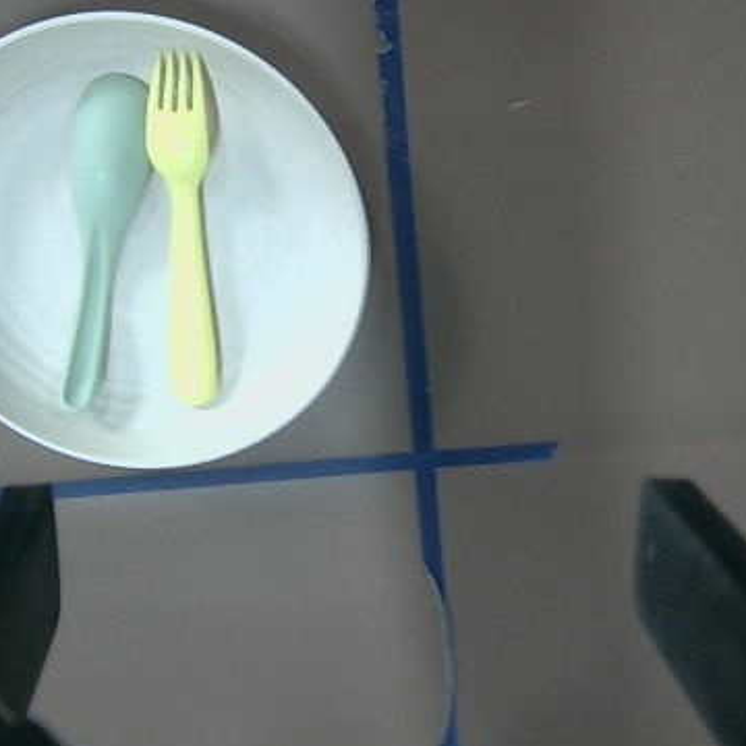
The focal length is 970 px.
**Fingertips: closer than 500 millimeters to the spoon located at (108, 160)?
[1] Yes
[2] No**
[1]

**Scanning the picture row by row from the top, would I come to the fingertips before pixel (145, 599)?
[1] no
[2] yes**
[2]

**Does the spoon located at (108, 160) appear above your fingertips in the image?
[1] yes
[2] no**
[1]

